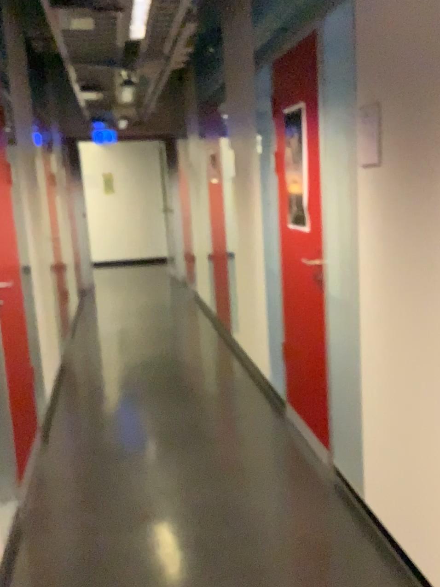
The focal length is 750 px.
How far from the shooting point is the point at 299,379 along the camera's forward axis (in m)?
3.99

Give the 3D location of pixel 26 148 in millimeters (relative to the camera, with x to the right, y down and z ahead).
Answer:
(-1136, -854, 4501)

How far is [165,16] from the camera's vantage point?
3.82 metres

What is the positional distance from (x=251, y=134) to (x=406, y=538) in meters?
2.87

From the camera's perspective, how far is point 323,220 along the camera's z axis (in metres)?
3.46

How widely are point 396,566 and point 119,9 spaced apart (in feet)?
8.49

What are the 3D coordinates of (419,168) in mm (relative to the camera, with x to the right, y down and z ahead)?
(628, -391, 2331)

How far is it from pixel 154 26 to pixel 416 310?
2319mm

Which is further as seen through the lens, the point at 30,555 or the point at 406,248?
the point at 30,555

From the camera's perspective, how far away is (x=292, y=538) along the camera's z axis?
305cm

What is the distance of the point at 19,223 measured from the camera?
4215 mm

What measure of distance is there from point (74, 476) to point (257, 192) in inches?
78.5

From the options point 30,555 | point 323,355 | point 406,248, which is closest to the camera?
point 406,248

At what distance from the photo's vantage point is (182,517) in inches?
130

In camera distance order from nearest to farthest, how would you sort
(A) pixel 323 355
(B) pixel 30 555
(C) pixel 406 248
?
(C) pixel 406 248 → (B) pixel 30 555 → (A) pixel 323 355

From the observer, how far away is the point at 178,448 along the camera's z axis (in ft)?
13.7

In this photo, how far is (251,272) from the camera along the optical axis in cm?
484

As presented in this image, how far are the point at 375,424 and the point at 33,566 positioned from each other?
147 centimetres

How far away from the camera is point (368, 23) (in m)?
2.60

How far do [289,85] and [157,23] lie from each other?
750 mm

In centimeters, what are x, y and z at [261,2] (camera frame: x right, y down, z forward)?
(27, -186, 486)
